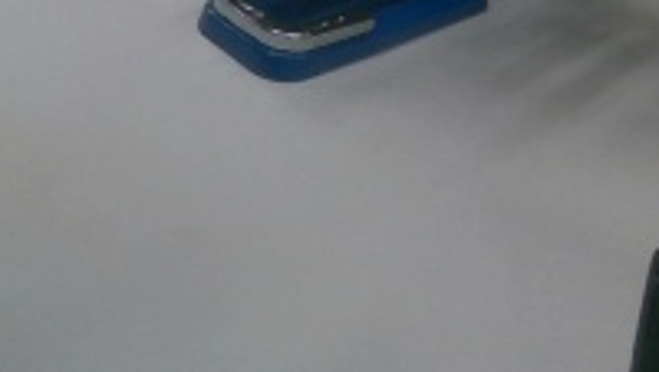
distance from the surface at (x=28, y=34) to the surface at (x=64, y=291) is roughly 5 in
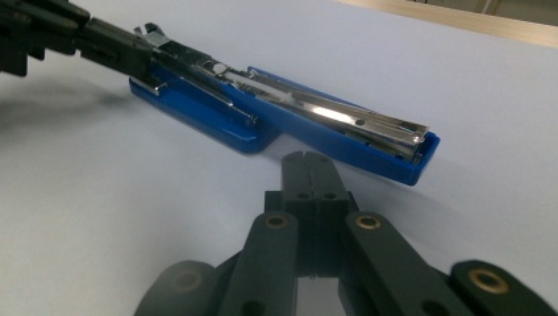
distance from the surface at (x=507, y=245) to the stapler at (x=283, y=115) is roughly 5 in
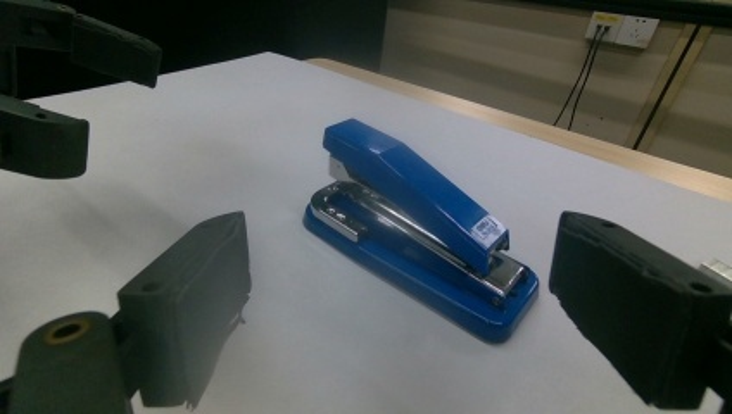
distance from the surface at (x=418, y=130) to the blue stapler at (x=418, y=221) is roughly 7 in
